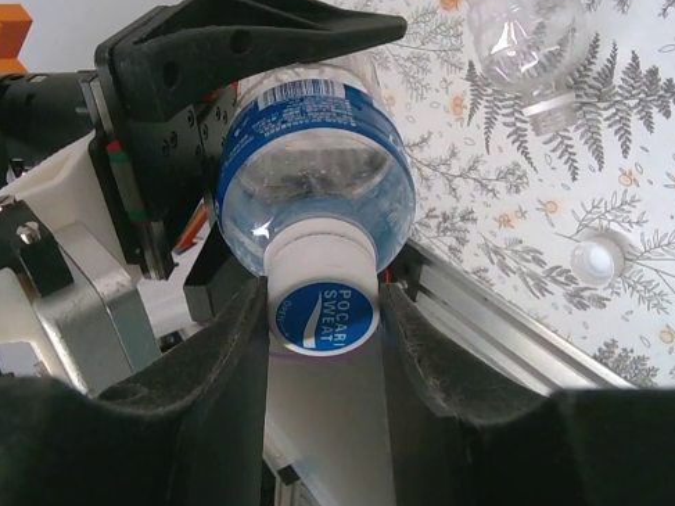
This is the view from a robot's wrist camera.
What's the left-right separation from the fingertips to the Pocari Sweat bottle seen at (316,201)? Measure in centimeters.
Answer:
0.3 left
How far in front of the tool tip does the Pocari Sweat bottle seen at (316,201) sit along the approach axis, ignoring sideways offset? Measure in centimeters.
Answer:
2.1
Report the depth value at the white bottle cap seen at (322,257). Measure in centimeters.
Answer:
13.5
